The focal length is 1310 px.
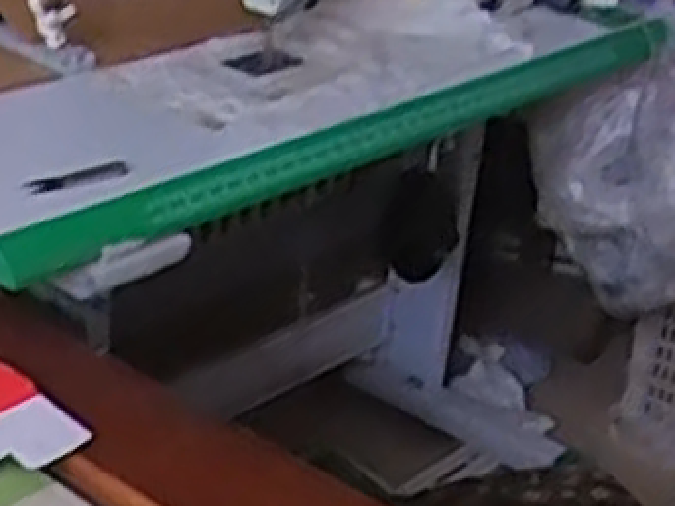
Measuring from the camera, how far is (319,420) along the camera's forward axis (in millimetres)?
2006

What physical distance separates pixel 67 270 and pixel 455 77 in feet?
1.680

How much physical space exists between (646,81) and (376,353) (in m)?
0.604

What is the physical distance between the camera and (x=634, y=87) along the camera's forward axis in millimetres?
1661

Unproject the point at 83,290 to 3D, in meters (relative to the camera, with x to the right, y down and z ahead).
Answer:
(-0.211, 0.031, 1.077)

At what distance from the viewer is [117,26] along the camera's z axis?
4.982 feet

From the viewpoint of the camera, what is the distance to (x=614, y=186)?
1.680 metres

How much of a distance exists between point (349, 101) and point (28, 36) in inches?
13.81

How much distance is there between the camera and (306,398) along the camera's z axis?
79.09 inches

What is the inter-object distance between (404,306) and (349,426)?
0.202m

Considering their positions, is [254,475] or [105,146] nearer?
[254,475]

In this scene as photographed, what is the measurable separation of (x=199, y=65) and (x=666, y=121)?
60.9 centimetres

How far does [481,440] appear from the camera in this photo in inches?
78.71

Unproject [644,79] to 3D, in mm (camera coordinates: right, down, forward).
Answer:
(373, -211, 1662)

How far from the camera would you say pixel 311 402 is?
2.009 meters

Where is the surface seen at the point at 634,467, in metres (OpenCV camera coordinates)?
(0.467, 0.340, 2.111)

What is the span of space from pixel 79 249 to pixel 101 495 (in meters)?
0.266

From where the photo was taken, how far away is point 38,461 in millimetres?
882

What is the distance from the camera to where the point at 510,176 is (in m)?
2.144
